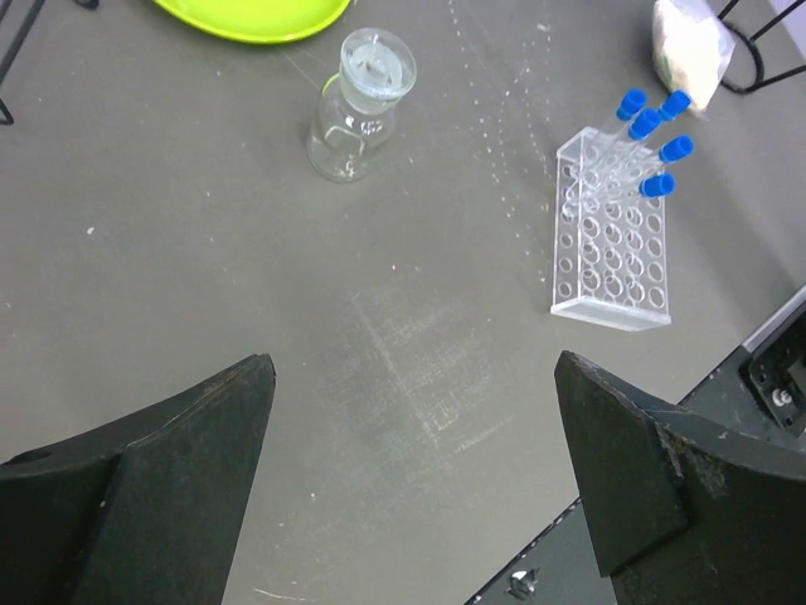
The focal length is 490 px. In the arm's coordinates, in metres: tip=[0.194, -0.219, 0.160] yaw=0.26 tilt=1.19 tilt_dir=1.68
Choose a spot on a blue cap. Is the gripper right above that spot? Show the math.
Blue cap: at (634, 101)
Where the gripper would land: (326, 405)
Error right in the picture ≈ 0.159 m
Error up in the picture ≈ 0.178 m
Picture right, in the arm's axes = (cos(yaw), sin(yaw)) = (cos(0.26), sin(0.26)) = (0.966, 0.257)
Picture up, in the arm's axes = (-sin(yaw), cos(yaw)) = (-0.257, 0.966)
Move = error right × picture right + error up × picture up = 0.159 × (0.966, 0.257) + 0.178 × (-0.257, 0.966) = (0.108, 0.213) m
Goal = tip + move = (0.194, -0.219) + (0.108, 0.213) = (0.302, -0.006) m
Distance to move = √(0.108² + 0.213²) = 0.239 m
Lined up (within 0.02 m)? 0.239 ≥ 0.02, so no
